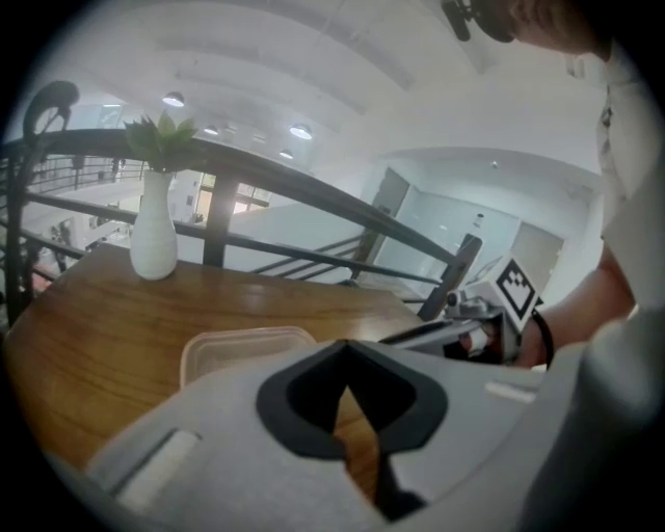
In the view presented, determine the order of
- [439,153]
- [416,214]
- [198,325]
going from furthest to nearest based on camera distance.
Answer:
[416,214]
[439,153]
[198,325]

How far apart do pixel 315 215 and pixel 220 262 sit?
171.0 centimetres

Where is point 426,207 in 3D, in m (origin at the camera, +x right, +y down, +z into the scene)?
(2.192, -1.424, 3.597)

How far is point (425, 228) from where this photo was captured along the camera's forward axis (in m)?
3.573

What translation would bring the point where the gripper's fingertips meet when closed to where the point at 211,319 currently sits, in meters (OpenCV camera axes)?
(-0.224, 0.042, 0.102)

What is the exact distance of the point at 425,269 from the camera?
348.7 centimetres

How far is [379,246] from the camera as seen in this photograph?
14.081 ft

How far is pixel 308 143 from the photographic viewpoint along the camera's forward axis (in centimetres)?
476.2

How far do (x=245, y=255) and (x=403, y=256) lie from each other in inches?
140.50

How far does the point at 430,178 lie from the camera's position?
3385 mm

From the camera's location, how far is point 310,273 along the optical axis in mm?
2243

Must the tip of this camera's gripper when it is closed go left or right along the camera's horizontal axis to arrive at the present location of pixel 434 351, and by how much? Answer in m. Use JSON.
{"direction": "right", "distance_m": 0.079}

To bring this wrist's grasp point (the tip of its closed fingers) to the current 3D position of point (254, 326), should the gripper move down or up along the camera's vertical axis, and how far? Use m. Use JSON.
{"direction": "down", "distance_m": 0.059}

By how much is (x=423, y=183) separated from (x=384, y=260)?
7.609ft

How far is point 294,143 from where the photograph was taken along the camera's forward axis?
4.809 metres

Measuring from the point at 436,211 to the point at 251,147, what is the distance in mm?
6465

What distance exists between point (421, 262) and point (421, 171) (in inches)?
86.71

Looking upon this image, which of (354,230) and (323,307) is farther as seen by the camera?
(354,230)

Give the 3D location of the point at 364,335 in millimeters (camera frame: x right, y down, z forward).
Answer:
(56, 171, 350)

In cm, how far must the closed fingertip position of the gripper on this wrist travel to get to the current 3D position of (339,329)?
24.2

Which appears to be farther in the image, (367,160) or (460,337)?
(367,160)

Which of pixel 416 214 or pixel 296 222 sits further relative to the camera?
pixel 416 214

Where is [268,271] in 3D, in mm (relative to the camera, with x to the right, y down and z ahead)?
(-949, 115, 1969)

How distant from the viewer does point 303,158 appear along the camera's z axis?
543.1cm

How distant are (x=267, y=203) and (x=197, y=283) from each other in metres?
7.632

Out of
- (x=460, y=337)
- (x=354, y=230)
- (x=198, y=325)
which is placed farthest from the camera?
(x=354, y=230)

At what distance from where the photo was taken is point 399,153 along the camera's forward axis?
206.4 centimetres
